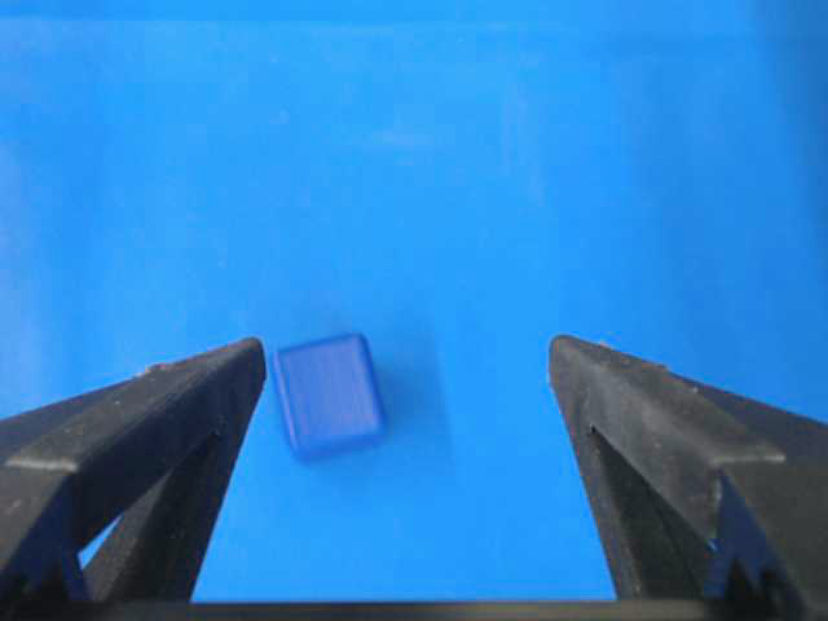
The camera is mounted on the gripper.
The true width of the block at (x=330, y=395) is 3.8 cm.
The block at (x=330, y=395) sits 32.3 cm from the camera.
